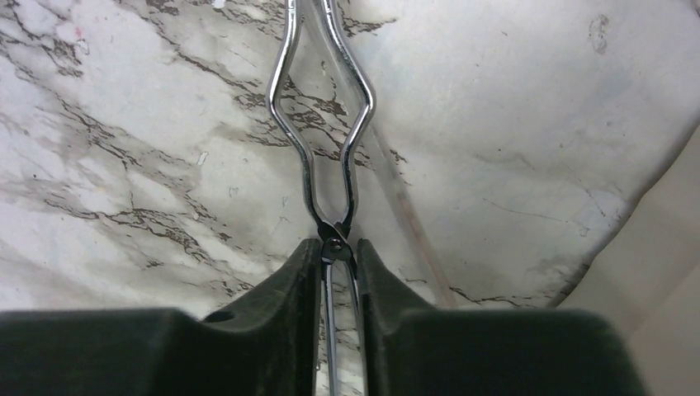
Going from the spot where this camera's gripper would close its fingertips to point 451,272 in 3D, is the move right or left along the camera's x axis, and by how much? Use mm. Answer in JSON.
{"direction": "right", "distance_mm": 49}

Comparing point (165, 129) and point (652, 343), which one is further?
point (165, 129)

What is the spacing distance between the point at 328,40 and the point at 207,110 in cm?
5.0

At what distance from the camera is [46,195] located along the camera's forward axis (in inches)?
5.62

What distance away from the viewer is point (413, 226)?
14.8cm

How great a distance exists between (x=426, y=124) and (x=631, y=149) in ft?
0.263

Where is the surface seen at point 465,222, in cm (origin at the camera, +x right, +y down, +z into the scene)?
(4.7, 0.9, 14.8)

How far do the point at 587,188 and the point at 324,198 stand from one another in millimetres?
105

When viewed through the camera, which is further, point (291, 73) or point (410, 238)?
point (410, 238)

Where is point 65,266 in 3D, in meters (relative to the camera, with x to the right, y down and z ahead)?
(-0.127, 0.029, 0.156)

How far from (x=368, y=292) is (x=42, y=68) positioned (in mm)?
136

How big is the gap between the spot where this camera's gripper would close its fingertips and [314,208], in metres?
0.019

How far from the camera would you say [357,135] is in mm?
132

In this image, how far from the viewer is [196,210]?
0.146m

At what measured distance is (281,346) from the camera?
6.1 cm

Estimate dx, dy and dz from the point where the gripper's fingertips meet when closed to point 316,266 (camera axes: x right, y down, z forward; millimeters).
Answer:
(-6, 3, -34)

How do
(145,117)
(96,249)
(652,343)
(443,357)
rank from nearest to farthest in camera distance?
1. (443,357)
2. (652,343)
3. (145,117)
4. (96,249)

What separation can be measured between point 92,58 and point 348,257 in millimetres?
119

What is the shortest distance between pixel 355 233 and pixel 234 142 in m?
0.060

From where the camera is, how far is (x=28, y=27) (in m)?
0.118

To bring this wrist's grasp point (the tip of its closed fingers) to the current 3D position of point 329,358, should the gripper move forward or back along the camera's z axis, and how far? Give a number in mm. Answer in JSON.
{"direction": "forward", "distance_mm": 27}

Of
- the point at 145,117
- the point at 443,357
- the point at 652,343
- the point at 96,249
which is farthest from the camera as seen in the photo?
the point at 96,249

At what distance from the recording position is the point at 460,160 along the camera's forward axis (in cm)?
13.7

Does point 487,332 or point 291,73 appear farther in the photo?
point 291,73

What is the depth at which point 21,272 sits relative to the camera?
15.8 centimetres

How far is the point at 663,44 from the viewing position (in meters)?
0.121

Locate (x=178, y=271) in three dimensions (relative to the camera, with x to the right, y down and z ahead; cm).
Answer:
(-7.7, 3.2, 15.8)
